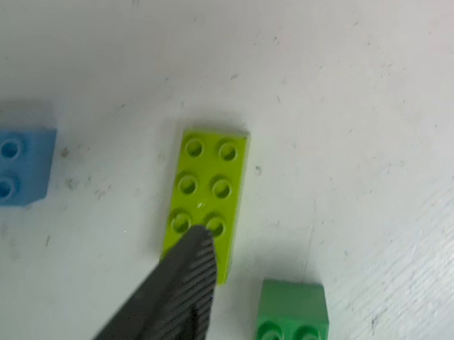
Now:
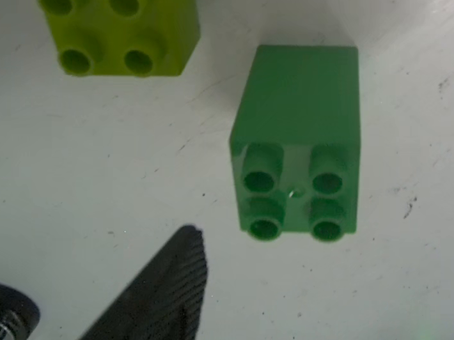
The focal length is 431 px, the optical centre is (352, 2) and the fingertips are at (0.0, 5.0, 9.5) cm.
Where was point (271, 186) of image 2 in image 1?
out of view
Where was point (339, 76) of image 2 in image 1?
[314, 297]
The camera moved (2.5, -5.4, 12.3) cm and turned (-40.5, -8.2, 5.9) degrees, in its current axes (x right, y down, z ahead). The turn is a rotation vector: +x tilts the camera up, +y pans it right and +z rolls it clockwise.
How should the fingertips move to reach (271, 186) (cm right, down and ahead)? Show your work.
Same point in image 1: out of view, so can't triangulate
Depth by eye ~ 10.3 cm
Right of the camera ~ -1.9 cm
Down from the camera ~ 4.1 cm
From the fingertips = (right, down, depth) - fingertips = (-1.9, 4.1, 10.3) - (0.0, 5.0, 9.5) = (-1.9, -0.9, 0.8) cm
Is that point where the fingertips would close? maybe
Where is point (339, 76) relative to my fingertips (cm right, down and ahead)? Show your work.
Same point in image 1: (314, 297)
Lens distortion: small, but non-square pixels can throw off triangulation
Depth by eye ~ 12.3 cm
Right of the camera = (x - centre x) * depth / focal length = (339 - 352) * 12.3 / 431 = -0.4 cm
Down from the camera = (y - centre y) * depth / focal length = (76 - 2) * 12.3 / 431 = 2.1 cm
From the fingertips = (right, down, depth) - fingertips = (-0.4, 2.1, 12.3) - (0.0, 5.0, 9.5) = (-0.4, -2.9, 2.8) cm
Is that point where the fingertips would close? no
